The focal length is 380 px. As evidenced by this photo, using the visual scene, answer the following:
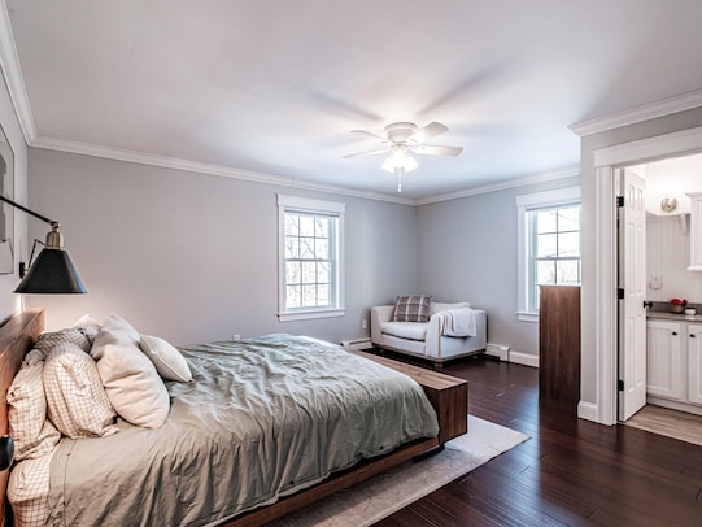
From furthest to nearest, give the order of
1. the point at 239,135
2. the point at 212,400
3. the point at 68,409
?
1. the point at 239,135
2. the point at 212,400
3. the point at 68,409

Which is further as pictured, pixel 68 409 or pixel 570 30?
pixel 570 30

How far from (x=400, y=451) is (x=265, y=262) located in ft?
10.2

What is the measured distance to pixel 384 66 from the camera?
230cm

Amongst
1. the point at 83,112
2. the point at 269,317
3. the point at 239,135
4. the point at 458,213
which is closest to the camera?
the point at 83,112

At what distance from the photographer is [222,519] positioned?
64.6 inches

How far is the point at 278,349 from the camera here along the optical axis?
125 inches

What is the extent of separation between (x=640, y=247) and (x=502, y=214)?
6.81 ft

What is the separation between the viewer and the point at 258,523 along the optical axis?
1.74m

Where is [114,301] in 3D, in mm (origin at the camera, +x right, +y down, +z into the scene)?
(-2394, 387, 3719)

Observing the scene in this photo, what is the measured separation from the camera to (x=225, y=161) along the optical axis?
4218mm

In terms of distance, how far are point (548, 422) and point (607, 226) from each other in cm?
169

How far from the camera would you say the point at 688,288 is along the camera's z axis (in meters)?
3.88

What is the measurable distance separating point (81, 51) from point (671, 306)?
5.26m

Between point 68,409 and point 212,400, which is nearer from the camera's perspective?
point 68,409

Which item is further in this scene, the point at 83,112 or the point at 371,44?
the point at 83,112

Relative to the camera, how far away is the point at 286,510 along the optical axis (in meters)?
1.82

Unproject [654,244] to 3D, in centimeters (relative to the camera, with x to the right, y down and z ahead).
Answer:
(316, -20, 414)

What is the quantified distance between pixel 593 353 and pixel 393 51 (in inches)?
114

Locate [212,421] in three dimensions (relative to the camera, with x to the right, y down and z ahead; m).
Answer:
(-0.65, 0.74, 1.75)

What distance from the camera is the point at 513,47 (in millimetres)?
2135

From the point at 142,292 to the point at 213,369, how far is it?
1.85m

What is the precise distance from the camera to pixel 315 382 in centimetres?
232
